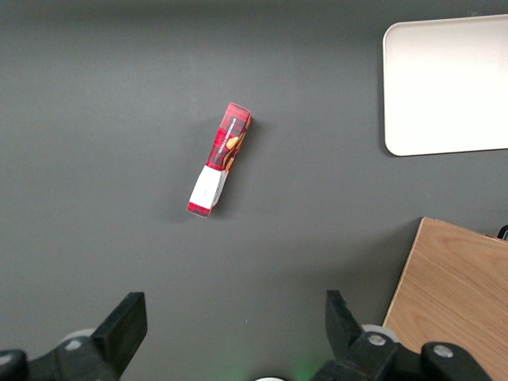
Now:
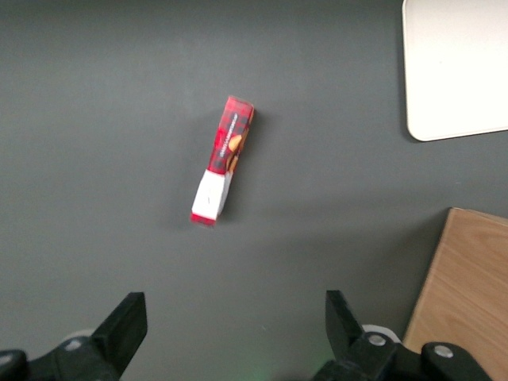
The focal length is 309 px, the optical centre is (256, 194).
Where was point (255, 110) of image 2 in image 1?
[252, 118]
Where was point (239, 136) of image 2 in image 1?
[236, 138]
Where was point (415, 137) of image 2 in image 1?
[391, 152]
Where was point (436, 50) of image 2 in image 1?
[410, 79]
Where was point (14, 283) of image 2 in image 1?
[16, 263]
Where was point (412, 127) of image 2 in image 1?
[388, 143]
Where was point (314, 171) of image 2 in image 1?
[301, 175]
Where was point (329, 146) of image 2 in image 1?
[315, 154]
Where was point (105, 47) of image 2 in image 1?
[125, 54]
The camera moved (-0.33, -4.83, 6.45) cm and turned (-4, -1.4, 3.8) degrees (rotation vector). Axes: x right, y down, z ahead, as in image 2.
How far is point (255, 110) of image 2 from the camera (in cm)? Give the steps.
Same point in image 1: (252, 118)
Lens distortion: small
With the camera's turn undone = (252, 118) rotated by (4, 1.4, -3.8) degrees = (254, 95)
Disparity in y = 95 - 110 = -15 px
Pixels from centre = 95 - 194 = -99 px
Depth = (focal length * move down - pixels from centre * move ahead) / disparity = (309 * (-4.83) - (-99) * 6.45) / (-15) = (-1492.47 - (-638.55)) / (-15) = -853.92 / (-15) = 56.9 cm
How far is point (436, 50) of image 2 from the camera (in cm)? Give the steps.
Same point in image 1: (410, 79)
Lens distortion: small
With the camera's turn undone = (410, 79) rotated by (4, 1.4, -3.8) degrees = (415, 41)
Disparity in x = 415 - 436 = -21 px
Pixels from centre = 415 - 256 = 159 px
Depth = (focal length * move right - pixels from centre * move ahead) / disparity = (309 * (-0.33) - 159 * 6.45) / (-21) = (-101.97 - 1025.55) / (-21) = -1127.52 / (-21) = 53.7 cm
